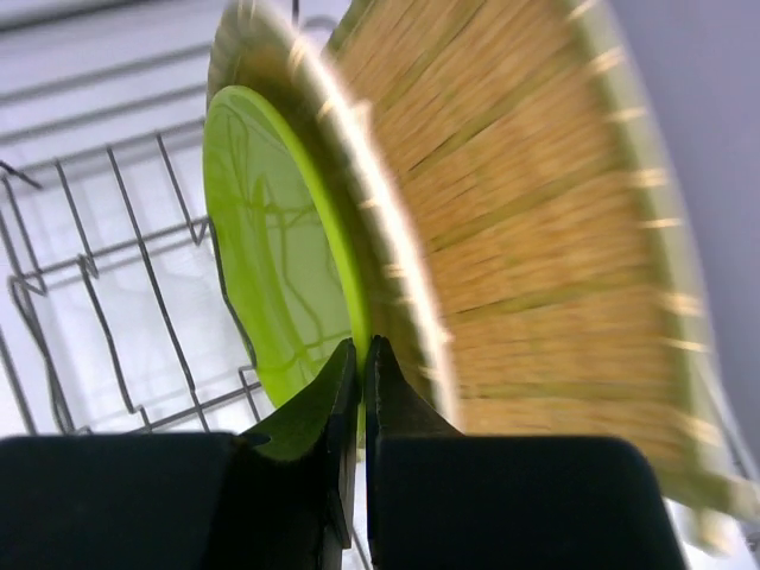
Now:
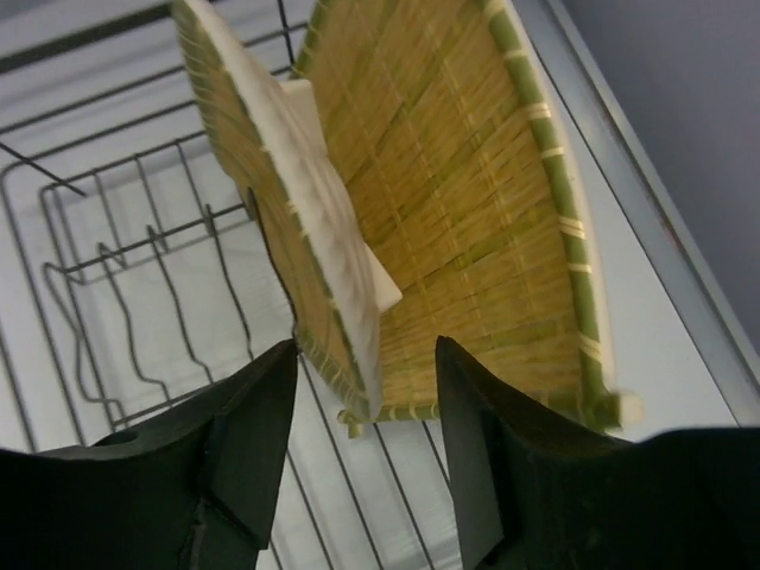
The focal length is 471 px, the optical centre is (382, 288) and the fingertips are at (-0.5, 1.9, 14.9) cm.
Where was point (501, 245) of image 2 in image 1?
[568, 299]
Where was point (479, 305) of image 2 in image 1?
[528, 352]
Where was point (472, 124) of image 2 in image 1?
[546, 172]
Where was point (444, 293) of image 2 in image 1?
[482, 333]
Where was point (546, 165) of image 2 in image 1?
[645, 233]
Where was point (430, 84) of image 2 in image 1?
[496, 122]
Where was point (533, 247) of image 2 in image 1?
[613, 309]
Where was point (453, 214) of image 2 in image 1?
[506, 257]
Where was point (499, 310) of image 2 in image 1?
[556, 361]
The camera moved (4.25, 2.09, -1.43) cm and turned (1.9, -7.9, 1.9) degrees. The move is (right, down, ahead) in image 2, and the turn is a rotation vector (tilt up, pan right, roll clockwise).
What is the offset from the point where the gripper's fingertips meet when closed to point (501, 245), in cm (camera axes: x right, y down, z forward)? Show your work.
In image 1: (568, 299)
Lens distortion: small
Without the rotation = (568, 299) rotated by (-1.9, 7.9, -1.9) degrees = (649, 308)
Shift in x = 649 − 501 = 148 px
Pixels from centre = 649 − 382 = 267 px
Depth = (focal length × move right − pixels from centre × move ahead) / shift = (471 × 4.25 − 267 × (-1.43)) / 148 = (2001.75 − (-381.81)) / 148 = 2383.56 / 148 = 16.1 cm
Right of the camera = (x − centre x) × depth / focal length = (501 − 382) × 16.1 / 471 = 4.1 cm
Down from the camera = (y − centre y) × depth / focal length = (245 − 288) × 16.1 / 471 = -1.5 cm
From the fingertips = (right, down, depth) − fingertips = (4.1, -1.5, 16.1) − (-0.5, 1.9, 14.9) = (4.6, -3.4, 1.2) cm
Between the fingers? no
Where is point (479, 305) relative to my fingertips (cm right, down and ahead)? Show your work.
In image 1: (528, 352)
Lens distortion: small
Without the rotation = (528, 352) rotated by (-1.9, 7.9, -1.9) degrees = (606, 366)
Shift in x = 606 − 479 = 127 px
Pixels from centre = 606 − 382 = 224 px
Depth = (focal length × move right − pixels from centre × move ahead) / shift = (471 × 4.25 − 224 × (-1.43)) / 127 = (2001.75 − (-320.32)) / 127 = 2322.07 / 127 = 18.3 cm
Right of the camera = (x − centre x) × depth / focal length = (479 − 382) × 18.3 / 471 = 3.8 cm
Down from the camera = (y − centre y) × depth / focal length = (305 − 288) × 18.3 / 471 = 0.7 cm
From the fingertips = (right, down, depth) − fingertips = (3.8, 0.7, 18.3) − (-0.5, 1.9, 14.9) = (4.3, -1.2, 3.4) cm
Between the fingers? no
